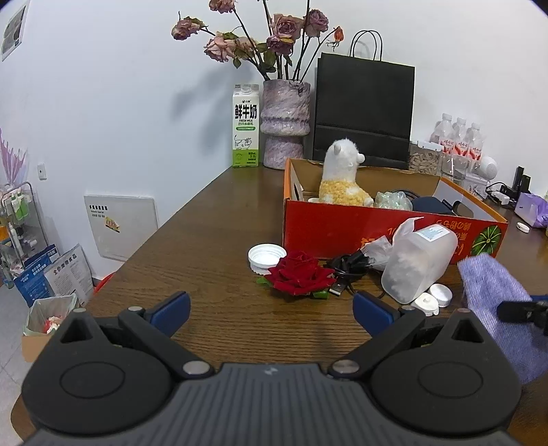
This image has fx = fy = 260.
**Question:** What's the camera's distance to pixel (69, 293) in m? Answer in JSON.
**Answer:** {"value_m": 0.993}

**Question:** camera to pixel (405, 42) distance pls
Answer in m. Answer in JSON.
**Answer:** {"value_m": 0.538}

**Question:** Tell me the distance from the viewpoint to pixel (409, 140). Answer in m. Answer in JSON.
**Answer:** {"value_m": 0.581}

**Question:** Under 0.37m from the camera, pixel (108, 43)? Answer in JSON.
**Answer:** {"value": false}

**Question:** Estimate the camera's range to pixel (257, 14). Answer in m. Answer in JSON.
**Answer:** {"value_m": 0.573}

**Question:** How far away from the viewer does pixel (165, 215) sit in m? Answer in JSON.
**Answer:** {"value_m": 0.935}

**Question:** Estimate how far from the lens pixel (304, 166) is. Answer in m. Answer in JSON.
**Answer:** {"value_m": 0.469}

